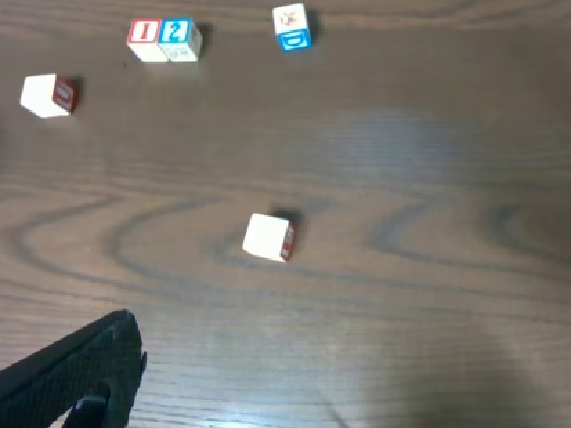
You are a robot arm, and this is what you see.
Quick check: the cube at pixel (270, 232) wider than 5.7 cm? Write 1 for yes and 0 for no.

0

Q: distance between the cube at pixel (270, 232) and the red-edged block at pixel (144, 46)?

The 3D distance between the cube at pixel (270, 232) and the red-edged block at pixel (144, 46) comes to 23.1 cm.

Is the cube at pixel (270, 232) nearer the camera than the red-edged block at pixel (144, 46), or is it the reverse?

Looking at the cube at pixel (270, 232) and the red-edged block at pixel (144, 46), what sits nearer the lens is the cube.

